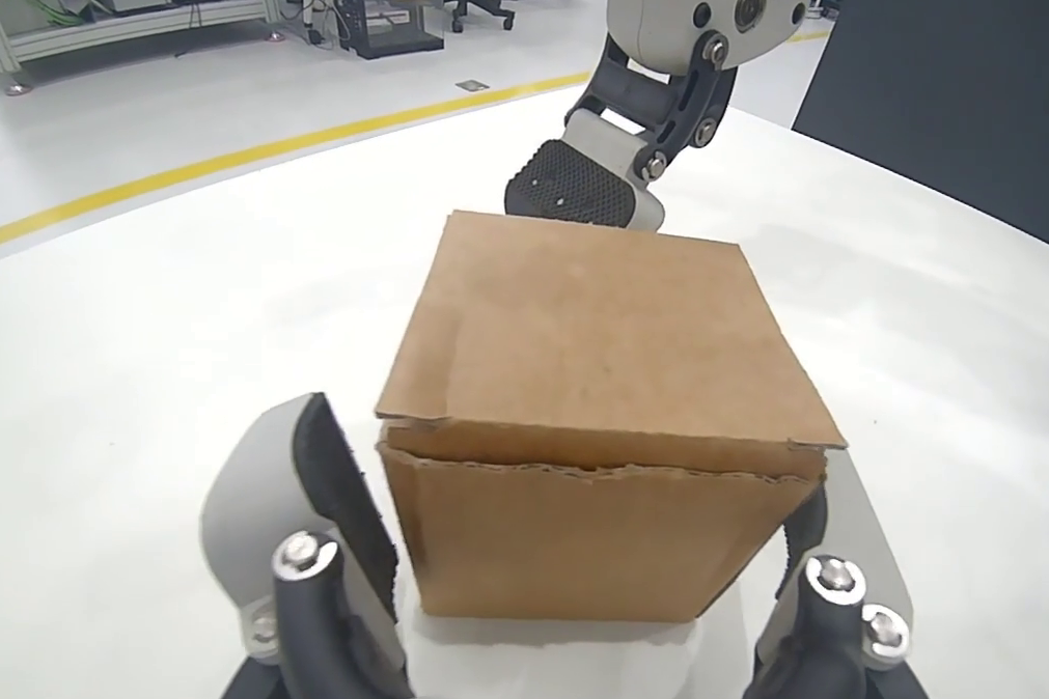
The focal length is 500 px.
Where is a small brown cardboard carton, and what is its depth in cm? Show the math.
Position in the image: (600, 409)
Edge pixels: (377, 412), (835, 426)
Apparent size = sqrt((835 - 377)^2 + (426 - 412)^2) = 458 px
Real size: about 8.3 cm
Depth = focal length * real size / apparent size = 500 * 8.3 / 458 = 9.1 cm
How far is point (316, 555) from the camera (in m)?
0.08
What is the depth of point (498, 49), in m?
2.63
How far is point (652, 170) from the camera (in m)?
0.15
